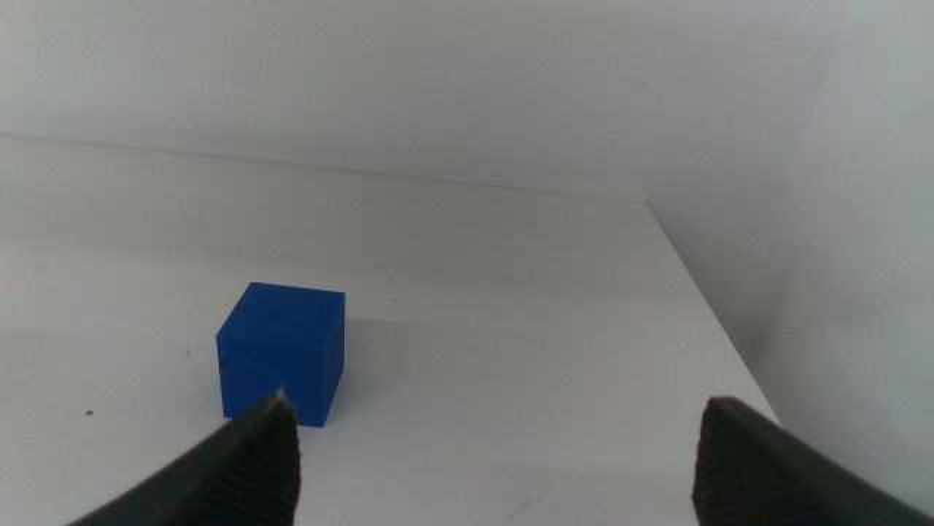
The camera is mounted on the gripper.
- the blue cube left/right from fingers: left: 10 centimetres
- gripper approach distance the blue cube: 18 centimetres
